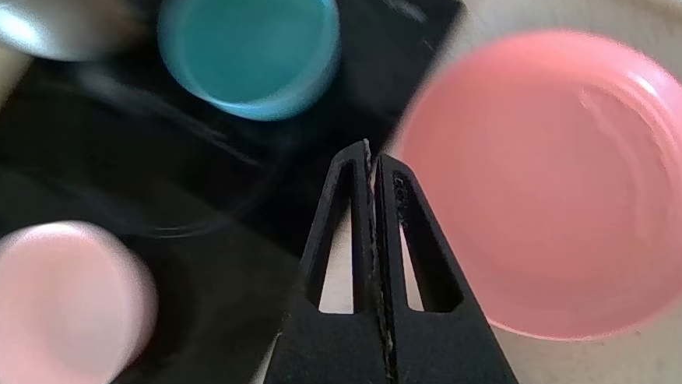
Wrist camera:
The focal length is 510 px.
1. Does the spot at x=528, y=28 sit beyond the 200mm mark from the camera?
yes
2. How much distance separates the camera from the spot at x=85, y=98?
406mm
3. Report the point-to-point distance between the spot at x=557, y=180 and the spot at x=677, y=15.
154mm
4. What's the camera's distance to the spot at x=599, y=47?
373mm
